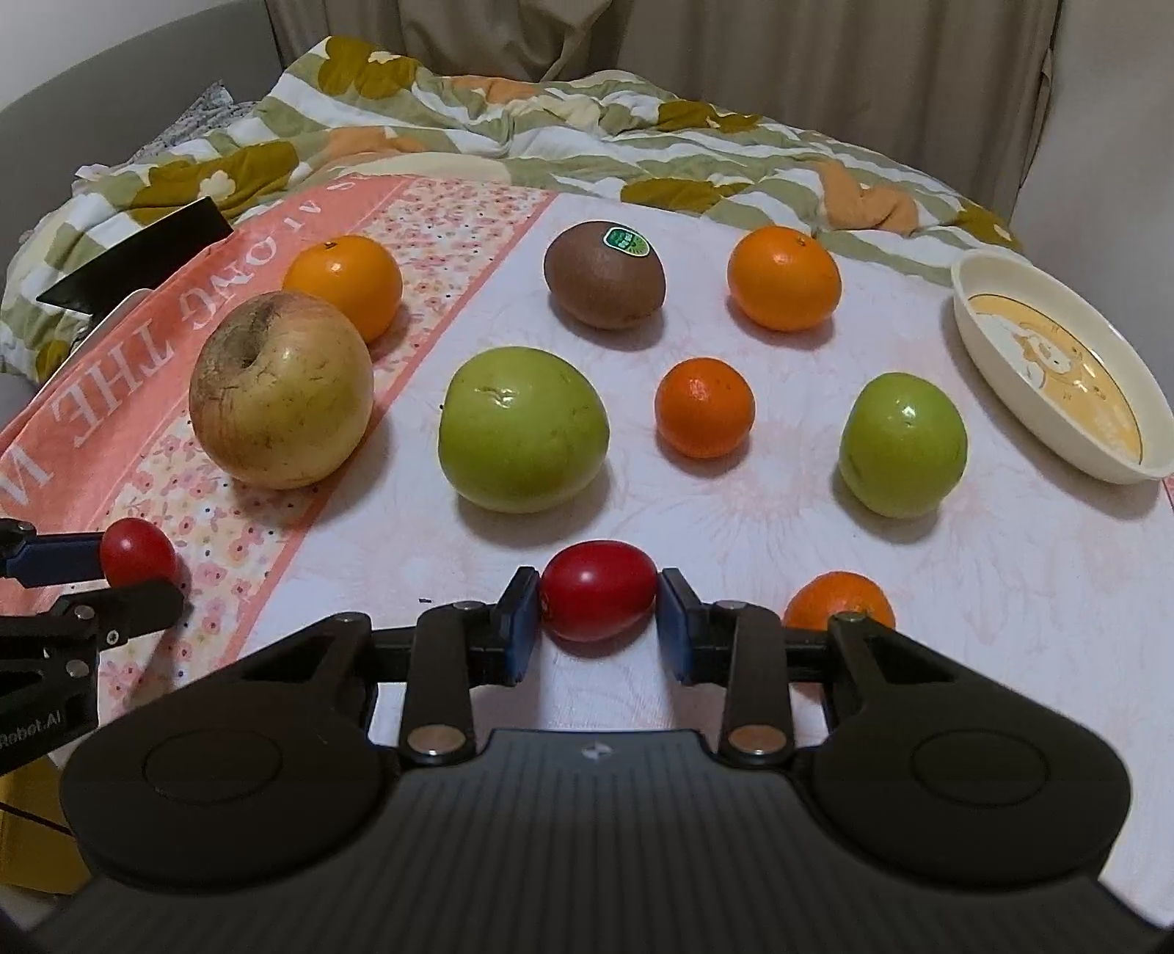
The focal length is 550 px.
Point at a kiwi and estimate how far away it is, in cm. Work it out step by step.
Position in the image: (605, 273)
Edges: (554, 300), (653, 251)
Span in pixels = √((653 − 554)² + (300 − 251)²) = 110 px
Physical span ≈ 5.0 cm
Distance from the camera = focal length × physical span / span in pixels = 550 × 5.0 / 110 = 25.0 cm
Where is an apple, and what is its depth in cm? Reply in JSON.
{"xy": [902, 445], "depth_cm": 16.7}
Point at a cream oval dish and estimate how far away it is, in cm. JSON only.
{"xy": [1004, 306], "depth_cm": 29.7}
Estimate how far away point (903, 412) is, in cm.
16.8
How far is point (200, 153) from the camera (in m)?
0.731
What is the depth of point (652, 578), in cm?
13.8
